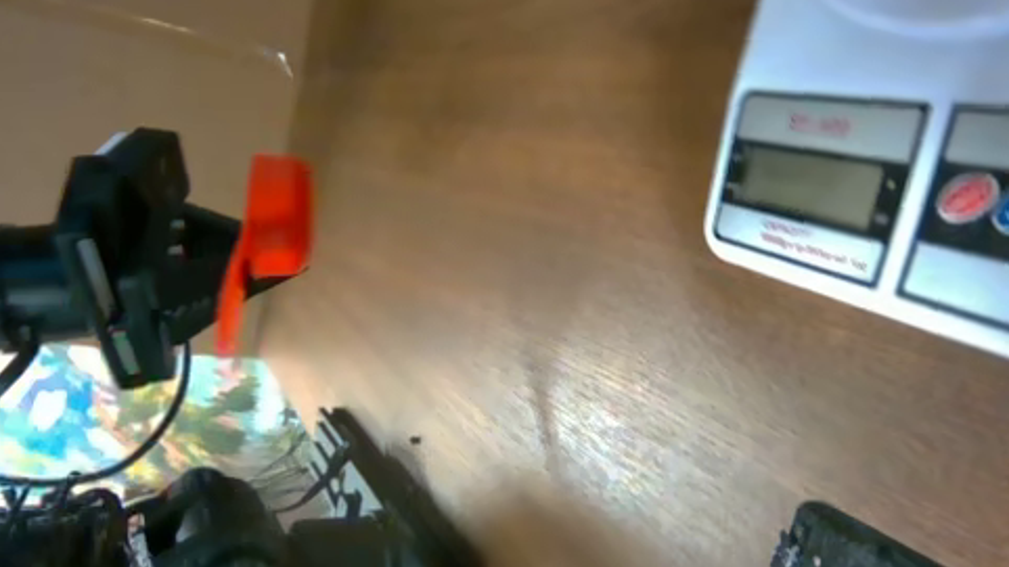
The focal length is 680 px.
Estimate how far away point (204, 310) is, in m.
0.322
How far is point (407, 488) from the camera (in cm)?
50.0
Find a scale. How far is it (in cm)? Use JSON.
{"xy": [926, 185], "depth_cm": 19.4}
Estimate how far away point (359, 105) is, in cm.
68.0
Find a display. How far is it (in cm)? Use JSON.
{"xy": [819, 187], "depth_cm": 22.4}
